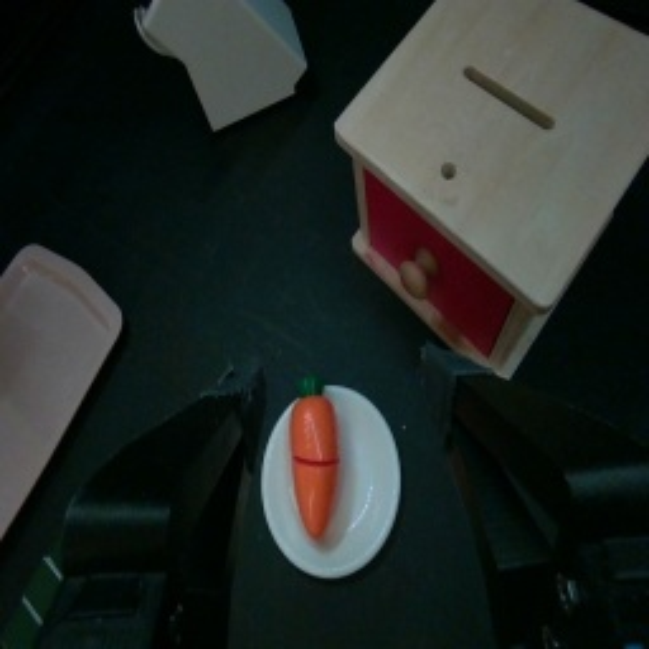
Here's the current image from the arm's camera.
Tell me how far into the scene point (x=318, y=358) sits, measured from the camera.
33.0 centimeters

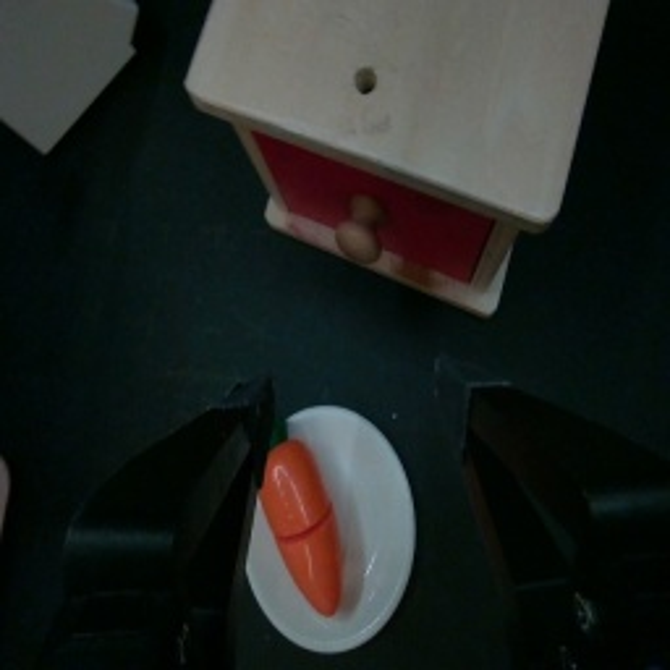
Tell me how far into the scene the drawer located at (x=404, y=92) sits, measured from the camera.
15.6 centimeters

